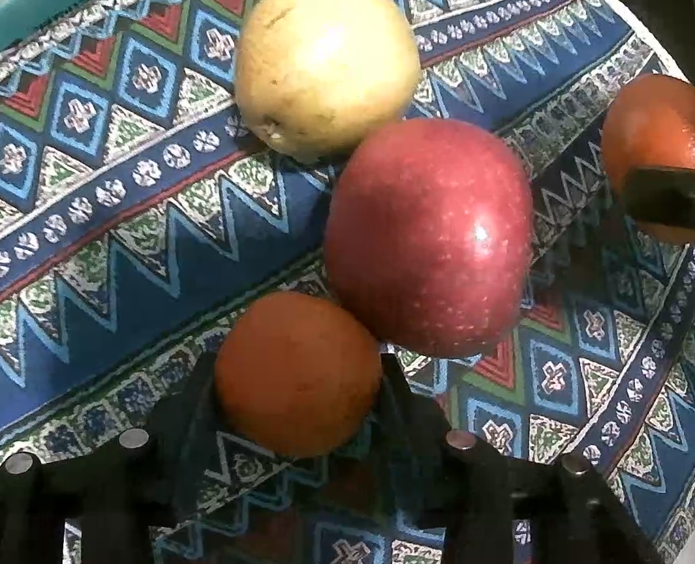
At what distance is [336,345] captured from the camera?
0.096 meters

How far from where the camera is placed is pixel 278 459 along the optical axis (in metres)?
0.125

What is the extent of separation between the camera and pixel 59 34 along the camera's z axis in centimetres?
12.0

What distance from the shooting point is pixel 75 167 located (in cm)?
12.9

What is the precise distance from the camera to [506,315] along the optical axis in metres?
0.098

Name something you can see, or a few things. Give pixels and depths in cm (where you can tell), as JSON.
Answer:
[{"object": "big orange", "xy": [665, 145]}, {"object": "red apple", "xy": [427, 237], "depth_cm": 9.1}, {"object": "counter", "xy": [35, 224], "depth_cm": 12.1}, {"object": "small orange", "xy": [297, 374], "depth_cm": 8.9}, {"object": "yellow pear", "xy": [327, 67], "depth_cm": 10.8}]

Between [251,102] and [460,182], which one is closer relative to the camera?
[460,182]

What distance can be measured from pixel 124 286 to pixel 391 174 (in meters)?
0.100

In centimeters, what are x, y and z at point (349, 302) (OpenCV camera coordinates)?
(0.1, 0.6, 11.3)

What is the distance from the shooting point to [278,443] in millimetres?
91

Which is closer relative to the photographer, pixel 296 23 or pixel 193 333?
pixel 296 23

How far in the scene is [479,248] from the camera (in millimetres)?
90

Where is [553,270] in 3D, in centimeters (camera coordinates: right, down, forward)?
(9.5, -0.4, 16.7)

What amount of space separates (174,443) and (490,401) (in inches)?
4.60

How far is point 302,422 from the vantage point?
3.50 inches

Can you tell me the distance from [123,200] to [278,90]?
0.075m

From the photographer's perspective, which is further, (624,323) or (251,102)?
(624,323)

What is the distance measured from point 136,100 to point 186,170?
0.135 feet
